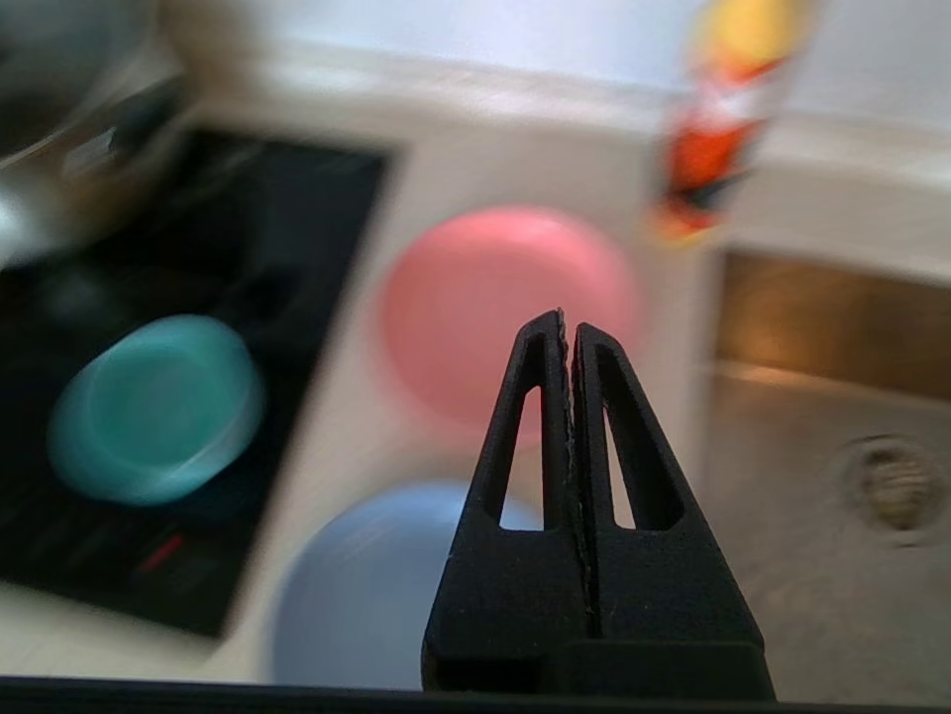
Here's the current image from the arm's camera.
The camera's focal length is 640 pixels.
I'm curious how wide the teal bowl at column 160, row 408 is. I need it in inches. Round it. 6in
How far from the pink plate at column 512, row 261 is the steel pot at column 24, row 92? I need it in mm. 429mm
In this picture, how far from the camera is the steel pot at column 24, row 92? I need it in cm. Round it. 52cm
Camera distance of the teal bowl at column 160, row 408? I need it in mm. 484mm
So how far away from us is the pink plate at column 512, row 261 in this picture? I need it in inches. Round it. 21in
